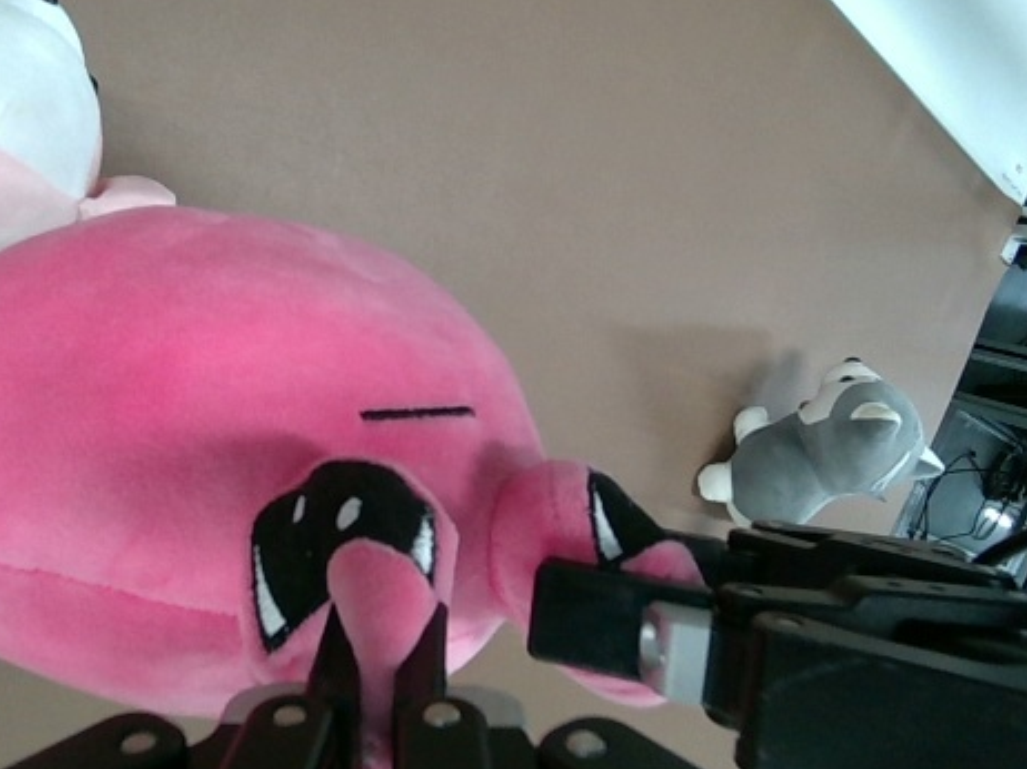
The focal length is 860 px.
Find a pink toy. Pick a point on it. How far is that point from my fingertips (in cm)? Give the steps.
Where the fingertips would meet: pixel (386, 684), depth: about 16.4 cm
Pink toy: pixel (163, 432), depth: about 18.8 cm
Ahead = object depth - fingertip depth = 18.8 - 16.4 = 2.4 cm
Right of the fingertips: about -5.0 cm
Down from the fingertips: about -4.6 cm
Total distance = sqrt(ahead^2 + right^2 + down^2) = sqrt(2.4^2 + (-5.0)^2 + (-4.6)^2) = 7.2 cm
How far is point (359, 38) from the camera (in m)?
0.570
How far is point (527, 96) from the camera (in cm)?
65.3
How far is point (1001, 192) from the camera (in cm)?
107.0
